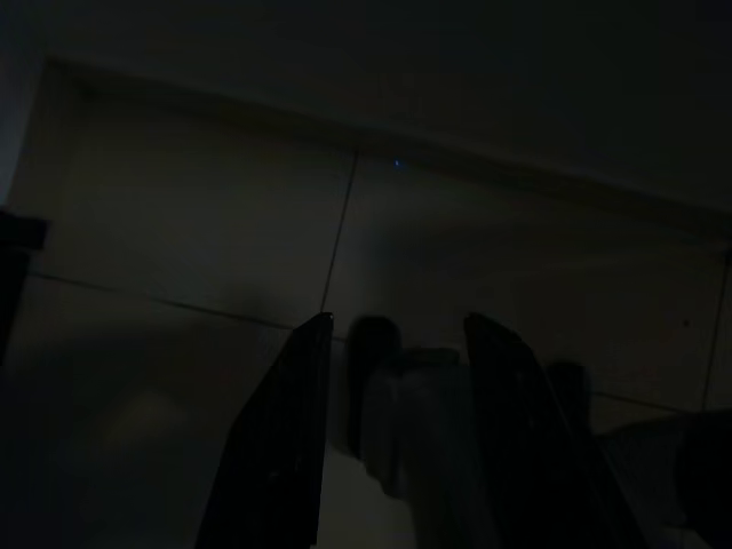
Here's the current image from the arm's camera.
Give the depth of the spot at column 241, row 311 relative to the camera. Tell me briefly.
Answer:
The distance between the lens and the spot at column 241, row 311 is 59.9 centimeters.
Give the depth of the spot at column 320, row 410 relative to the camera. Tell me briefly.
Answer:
The distance between the lens and the spot at column 320, row 410 is 8.3 centimeters.
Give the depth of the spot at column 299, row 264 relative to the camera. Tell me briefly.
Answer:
The distance between the lens and the spot at column 299, row 264 is 60.7 centimeters.
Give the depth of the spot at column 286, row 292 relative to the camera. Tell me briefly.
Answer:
The distance between the lens and the spot at column 286, row 292 is 60.4 centimeters.
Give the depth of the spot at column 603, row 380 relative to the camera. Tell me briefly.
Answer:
The distance between the lens and the spot at column 603, row 380 is 62.8 centimeters.
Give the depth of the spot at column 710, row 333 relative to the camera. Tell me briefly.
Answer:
The distance between the lens and the spot at column 710, row 333 is 64.7 centimeters.
